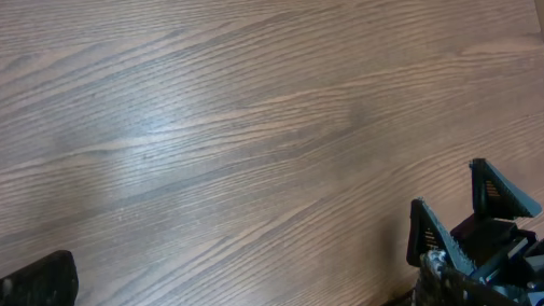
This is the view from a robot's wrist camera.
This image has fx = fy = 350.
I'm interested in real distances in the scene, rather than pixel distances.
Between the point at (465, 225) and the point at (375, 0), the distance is 15.3 in.
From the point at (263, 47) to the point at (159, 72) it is 6.1 in.
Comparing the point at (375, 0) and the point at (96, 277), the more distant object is the point at (375, 0).
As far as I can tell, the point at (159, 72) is 17.5 in from the camera.
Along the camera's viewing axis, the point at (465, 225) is 16.8 in out.
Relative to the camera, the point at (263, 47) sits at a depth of 20.0 in.
